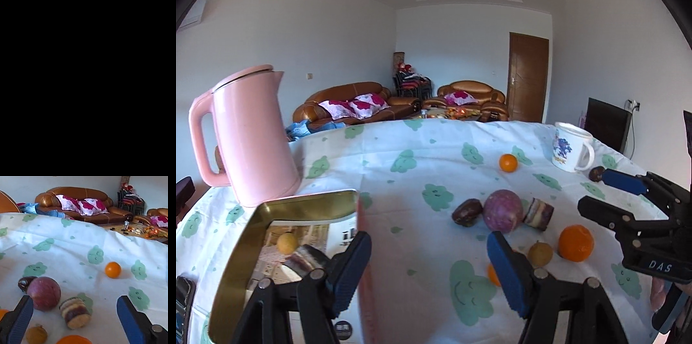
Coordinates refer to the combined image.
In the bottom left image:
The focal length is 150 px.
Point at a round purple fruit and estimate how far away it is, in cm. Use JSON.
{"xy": [44, 293], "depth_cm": 19.5}
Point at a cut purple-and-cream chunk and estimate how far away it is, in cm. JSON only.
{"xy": [75, 312], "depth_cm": 18.4}
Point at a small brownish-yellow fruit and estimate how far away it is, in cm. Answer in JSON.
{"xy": [36, 335], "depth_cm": 15.9}
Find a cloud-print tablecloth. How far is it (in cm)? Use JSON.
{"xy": [72, 247], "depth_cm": 41.3}
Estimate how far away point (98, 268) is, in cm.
34.9
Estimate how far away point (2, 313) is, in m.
0.163
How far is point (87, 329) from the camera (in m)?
0.195
